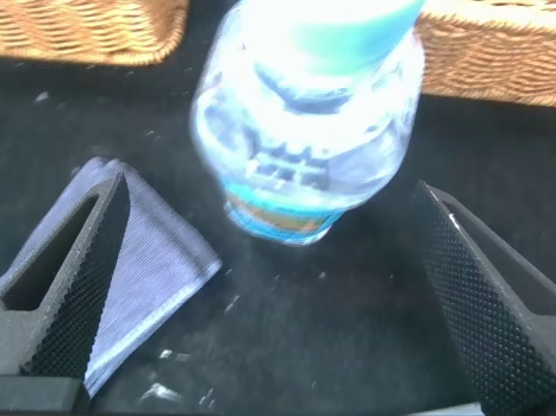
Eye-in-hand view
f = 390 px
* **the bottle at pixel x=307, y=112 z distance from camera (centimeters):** 9.2
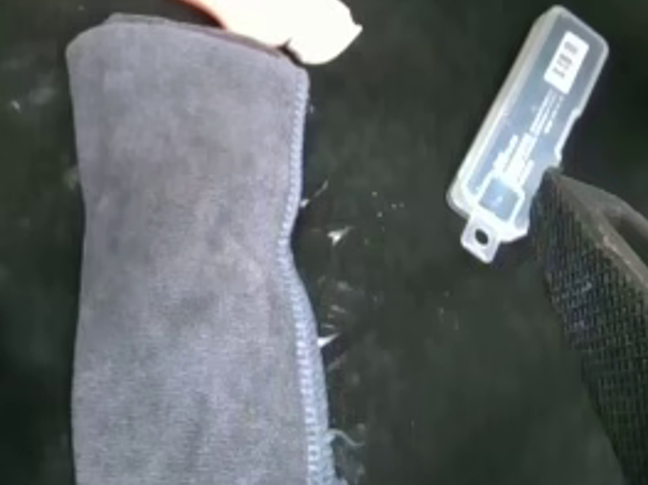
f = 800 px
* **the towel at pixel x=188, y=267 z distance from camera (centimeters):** 26.9
